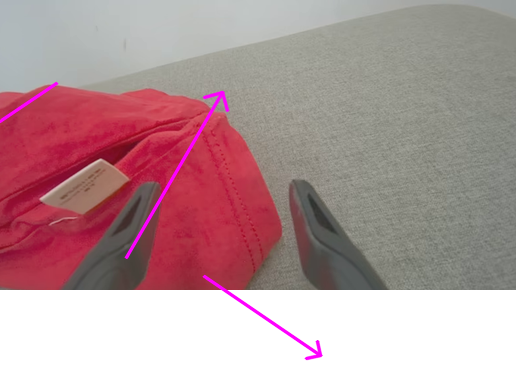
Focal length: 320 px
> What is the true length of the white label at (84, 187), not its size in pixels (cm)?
3.2 cm
